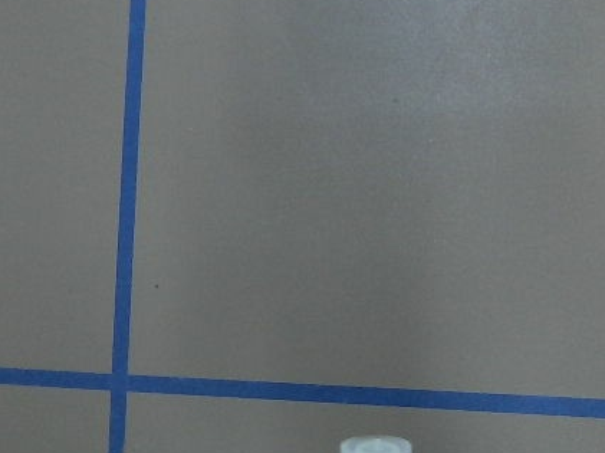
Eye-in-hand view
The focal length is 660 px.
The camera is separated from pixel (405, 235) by 36.8 cm.
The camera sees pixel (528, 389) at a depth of 35.1 cm.
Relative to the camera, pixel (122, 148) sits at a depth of 40.0 cm.
